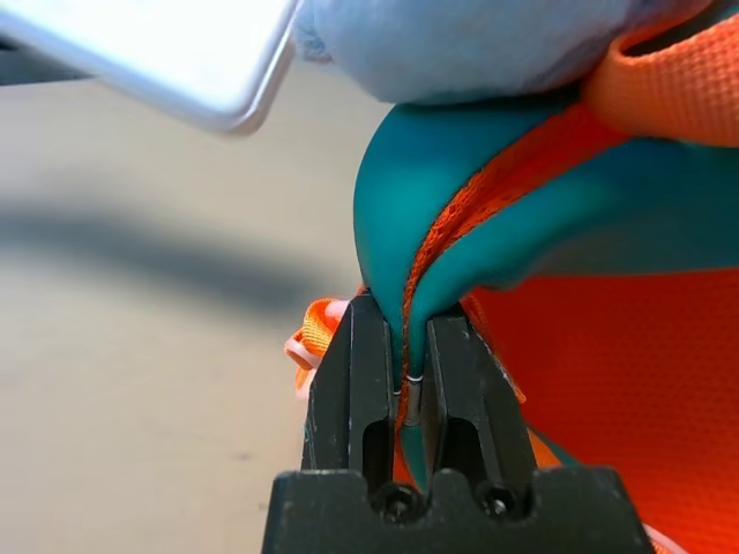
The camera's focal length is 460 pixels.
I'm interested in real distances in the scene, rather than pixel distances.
The distance of point (282, 336) from point (97, 286) is about 14.6 cm.
The estimated depth of point (274, 285) from the camera is 39.0 cm.
The camera's distance to point (374, 466) comes out to 8.5 cm.
The range from the camera to point (454, 199) is 9.4 cm.
Point (274, 285) lies at a distance from point (454, 199) of about 31.1 cm.
